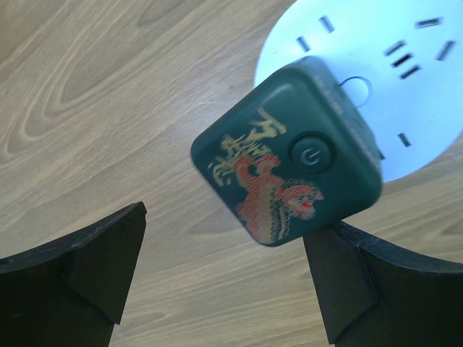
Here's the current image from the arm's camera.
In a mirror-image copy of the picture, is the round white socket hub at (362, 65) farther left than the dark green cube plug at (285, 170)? yes
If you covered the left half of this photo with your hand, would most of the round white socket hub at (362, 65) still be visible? yes
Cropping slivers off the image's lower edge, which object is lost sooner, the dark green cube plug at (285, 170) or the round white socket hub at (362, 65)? the dark green cube plug
